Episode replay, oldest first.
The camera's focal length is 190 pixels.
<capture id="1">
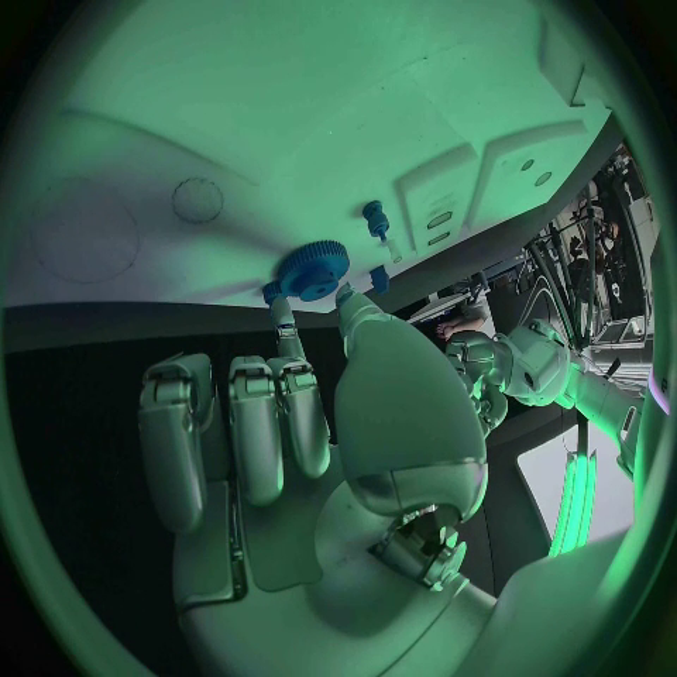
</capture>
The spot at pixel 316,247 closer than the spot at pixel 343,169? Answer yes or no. no
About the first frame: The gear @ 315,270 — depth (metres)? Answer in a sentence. The distance from the camera to the gear @ 315,270 is 0.138 meters.
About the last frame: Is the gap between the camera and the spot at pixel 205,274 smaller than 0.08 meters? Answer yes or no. no
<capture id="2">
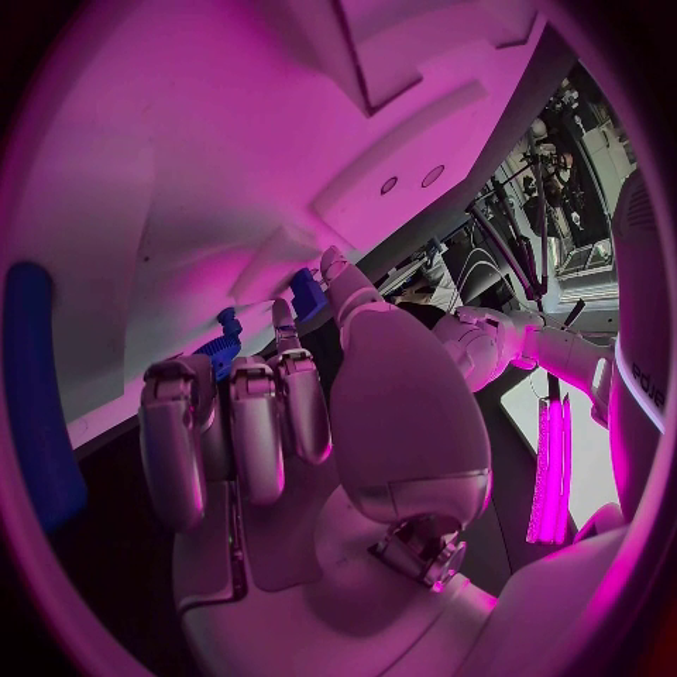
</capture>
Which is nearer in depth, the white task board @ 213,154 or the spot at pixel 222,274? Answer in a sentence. Of the white task board @ 213,154 and the spot at pixel 222,274, the shallower in depth is the white task board @ 213,154.
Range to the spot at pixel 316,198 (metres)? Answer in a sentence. The spot at pixel 316,198 has a depth from the camera of 0.085 meters.
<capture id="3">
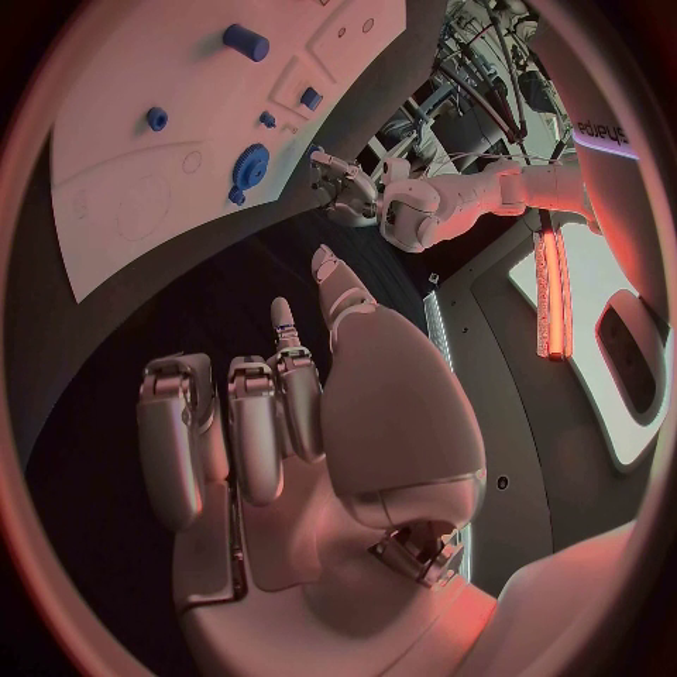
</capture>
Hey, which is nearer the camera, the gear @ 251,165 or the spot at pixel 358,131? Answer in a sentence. Between the gear @ 251,165 and the spot at pixel 358,131, the one that comes first in depth is the gear @ 251,165.
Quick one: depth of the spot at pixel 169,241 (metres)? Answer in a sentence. The spot at pixel 169,241 is at a depth of 0.187 meters.
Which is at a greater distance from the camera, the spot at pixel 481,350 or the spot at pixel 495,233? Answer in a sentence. Comparing how far the spot at pixel 481,350 and the spot at pixel 495,233 are from the camera, the farther is the spot at pixel 495,233.
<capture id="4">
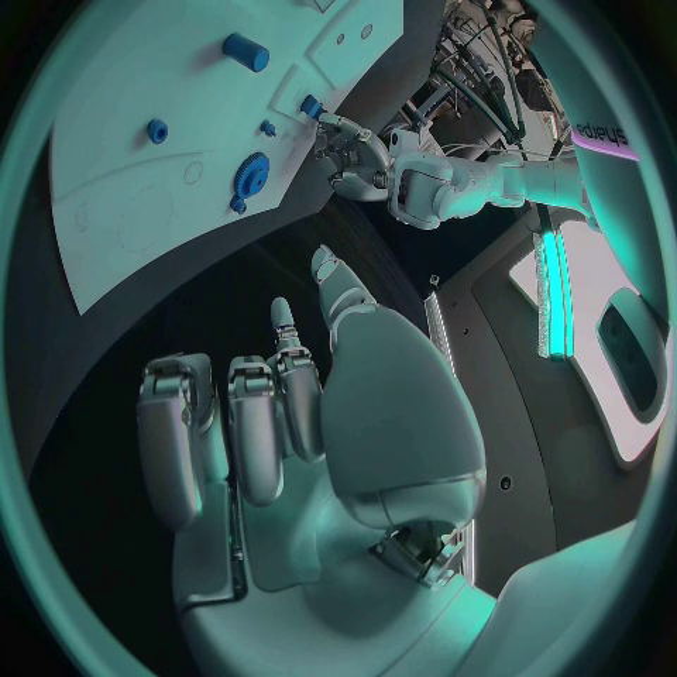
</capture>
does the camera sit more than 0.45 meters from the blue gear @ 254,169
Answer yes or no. no
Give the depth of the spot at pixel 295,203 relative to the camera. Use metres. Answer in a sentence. From where the picture was taken, the spot at pixel 295,203 is about 0.483 meters away.
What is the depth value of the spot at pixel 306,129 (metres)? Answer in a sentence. The camera sees the spot at pixel 306,129 at a depth of 0.240 meters.
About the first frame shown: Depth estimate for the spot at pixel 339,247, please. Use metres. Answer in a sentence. The camera is separated from the spot at pixel 339,247 by 0.137 meters.
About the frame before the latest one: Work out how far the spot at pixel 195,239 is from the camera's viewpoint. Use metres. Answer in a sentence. Looking through the camera, the spot at pixel 195,239 is about 0.239 meters away.
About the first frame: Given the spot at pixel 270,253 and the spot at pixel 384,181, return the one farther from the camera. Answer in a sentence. Depth comparison of the spot at pixel 270,253 and the spot at pixel 384,181: the farther is the spot at pixel 270,253.
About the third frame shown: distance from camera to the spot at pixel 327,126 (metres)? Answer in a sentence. The spot at pixel 327,126 lies at roughly 0.291 meters from the camera.
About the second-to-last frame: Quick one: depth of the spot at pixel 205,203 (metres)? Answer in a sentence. The camera depth at the spot at pixel 205,203 is 0.196 meters.
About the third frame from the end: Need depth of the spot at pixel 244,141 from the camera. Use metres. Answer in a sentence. The range from the camera to the spot at pixel 244,141 is 0.041 meters.
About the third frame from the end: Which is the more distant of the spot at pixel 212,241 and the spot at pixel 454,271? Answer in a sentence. Of the spot at pixel 212,241 and the spot at pixel 454,271, the more distant from the viewpoint is the spot at pixel 454,271.
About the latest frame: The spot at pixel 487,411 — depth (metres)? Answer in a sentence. Measured from the camera, the spot at pixel 487,411 is 1.202 meters away.
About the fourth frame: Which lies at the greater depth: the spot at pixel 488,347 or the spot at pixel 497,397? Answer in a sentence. Measured from the camera, the farther of the spot at pixel 488,347 and the spot at pixel 497,397 is the spot at pixel 488,347.
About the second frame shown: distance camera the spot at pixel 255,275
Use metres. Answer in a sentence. Measured from the camera, the spot at pixel 255,275 is 0.099 meters away.
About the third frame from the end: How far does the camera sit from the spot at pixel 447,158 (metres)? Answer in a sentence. The range from the camera to the spot at pixel 447,158 is 0.101 meters.
